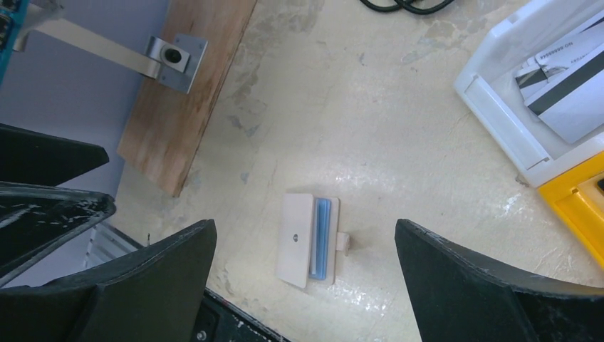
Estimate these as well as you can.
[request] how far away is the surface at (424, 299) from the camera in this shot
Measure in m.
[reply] 0.109 m.
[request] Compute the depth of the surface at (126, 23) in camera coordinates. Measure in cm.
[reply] 58.8 cm.
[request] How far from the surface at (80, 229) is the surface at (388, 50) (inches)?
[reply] 13.9 in.
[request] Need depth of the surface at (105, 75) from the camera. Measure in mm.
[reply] 596 mm.
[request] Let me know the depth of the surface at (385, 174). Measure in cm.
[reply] 35.4 cm.
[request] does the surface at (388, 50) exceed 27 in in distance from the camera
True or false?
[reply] False.
